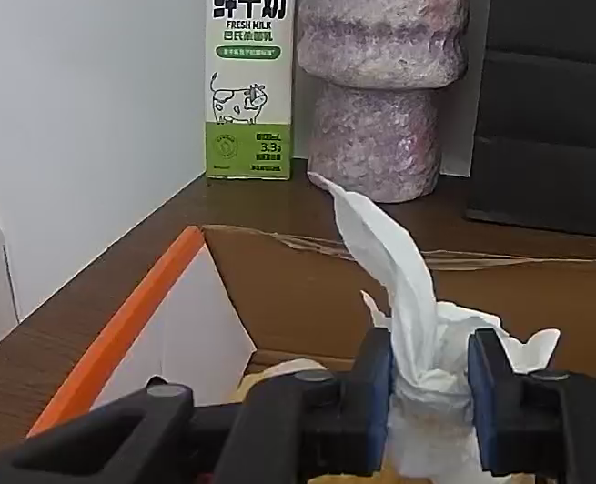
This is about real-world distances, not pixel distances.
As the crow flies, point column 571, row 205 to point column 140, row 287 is 344 mm.
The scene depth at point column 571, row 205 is 474 mm.
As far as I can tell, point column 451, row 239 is 473 mm from the camera.
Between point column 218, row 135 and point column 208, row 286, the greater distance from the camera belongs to point column 218, row 135.
